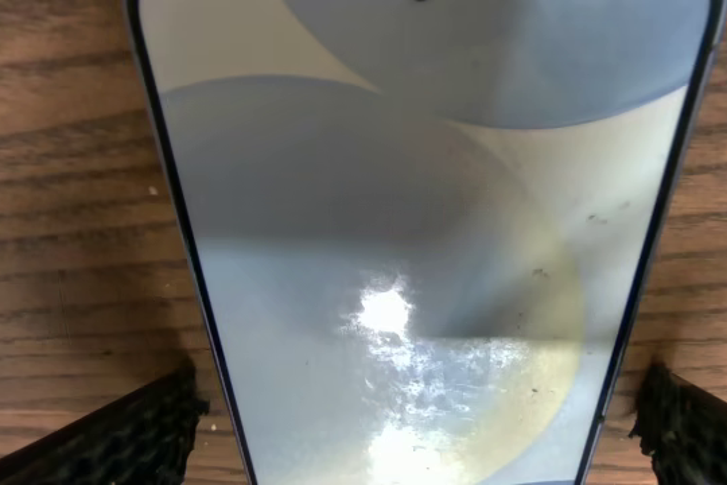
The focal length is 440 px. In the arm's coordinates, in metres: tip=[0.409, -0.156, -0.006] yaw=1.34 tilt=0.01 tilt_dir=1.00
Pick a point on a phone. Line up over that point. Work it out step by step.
Phone: at (422, 147)
Spot straight below the gripper: (399, 398)
Gap right in the picture: about 0.003 m
Gap up in the picture: about 0.056 m
Picture right, in the arm's axes = (cos(yaw), sin(yaw)) = (cos(1.34), sin(1.34)) = (0.229, 0.973)
Picture up, in the arm's axes = (-sin(yaw), cos(yaw)) = (-0.973, 0.229)
Move = gap right * picture right + gap up * picture up = 0.003 * (0.229, 0.973) + 0.056 * (-0.973, 0.229) = (-0.054, 0.016) m
Target = tip + move = (0.409, -0.156) + (-0.054, 0.016) = (0.355, -0.140) m
Distance to move = sqrt((-0.054)^2 + 0.016^2) = 0.056 m
Already lined up (within 0.02 m)? 0.056 >= 0.02, so no
